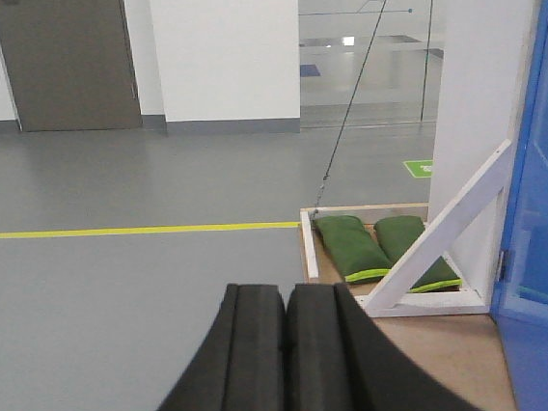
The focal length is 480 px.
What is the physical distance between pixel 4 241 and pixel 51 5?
1985 mm

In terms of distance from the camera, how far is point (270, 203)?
2327 millimetres

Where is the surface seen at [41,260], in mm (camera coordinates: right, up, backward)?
(-924, -216, -1937)

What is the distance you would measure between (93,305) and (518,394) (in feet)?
4.267

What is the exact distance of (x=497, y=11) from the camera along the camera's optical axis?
4.273 feet

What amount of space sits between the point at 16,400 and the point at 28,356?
175 millimetres

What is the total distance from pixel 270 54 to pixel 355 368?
10.739 feet

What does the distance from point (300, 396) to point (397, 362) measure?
18 mm

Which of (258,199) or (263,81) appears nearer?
(258,199)

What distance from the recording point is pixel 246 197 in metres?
2.398

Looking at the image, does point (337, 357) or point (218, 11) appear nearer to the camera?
point (337, 357)

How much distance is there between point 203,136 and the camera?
3371 millimetres

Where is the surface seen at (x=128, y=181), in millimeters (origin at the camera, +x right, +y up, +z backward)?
(-805, 132, -2673)

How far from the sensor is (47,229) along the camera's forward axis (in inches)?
86.04

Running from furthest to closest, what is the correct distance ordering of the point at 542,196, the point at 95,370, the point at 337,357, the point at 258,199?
the point at 258,199, the point at 95,370, the point at 542,196, the point at 337,357

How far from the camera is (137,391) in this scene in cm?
129.1

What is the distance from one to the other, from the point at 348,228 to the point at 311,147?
1.311 metres

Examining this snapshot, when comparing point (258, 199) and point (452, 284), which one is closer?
point (452, 284)

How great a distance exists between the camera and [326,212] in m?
2.017

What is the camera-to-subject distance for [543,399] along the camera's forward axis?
986mm

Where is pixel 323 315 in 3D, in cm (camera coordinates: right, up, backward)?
(1.1, -2.3, -10.3)

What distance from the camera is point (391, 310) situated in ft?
4.849

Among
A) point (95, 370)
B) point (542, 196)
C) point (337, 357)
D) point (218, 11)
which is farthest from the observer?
point (218, 11)
